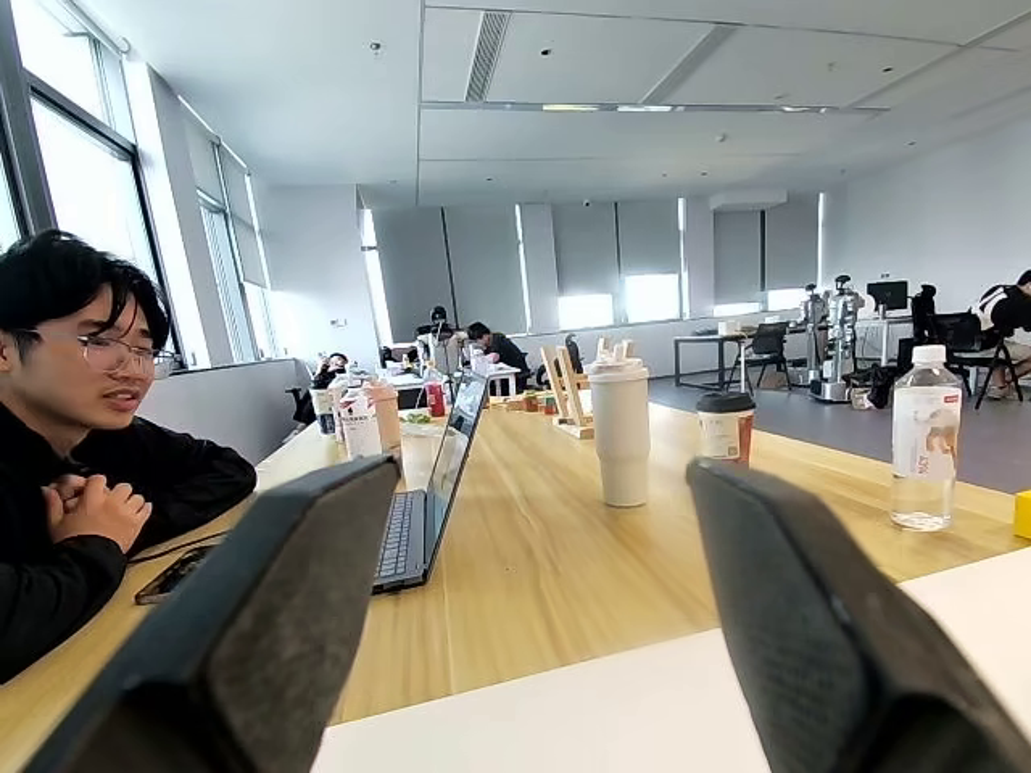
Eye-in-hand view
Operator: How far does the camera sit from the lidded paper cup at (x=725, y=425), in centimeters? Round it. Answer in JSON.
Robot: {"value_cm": 63}
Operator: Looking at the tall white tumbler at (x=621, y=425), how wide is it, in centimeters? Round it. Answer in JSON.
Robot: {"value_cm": 7}
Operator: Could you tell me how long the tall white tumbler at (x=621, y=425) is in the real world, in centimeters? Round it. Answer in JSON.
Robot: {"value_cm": 22}
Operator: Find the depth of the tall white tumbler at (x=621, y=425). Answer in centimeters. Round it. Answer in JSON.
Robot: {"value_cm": 61}
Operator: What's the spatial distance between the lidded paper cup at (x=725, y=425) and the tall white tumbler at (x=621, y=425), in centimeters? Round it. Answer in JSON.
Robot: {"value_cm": 14}
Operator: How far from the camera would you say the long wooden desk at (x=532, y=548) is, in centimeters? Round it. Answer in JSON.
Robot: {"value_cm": 55}
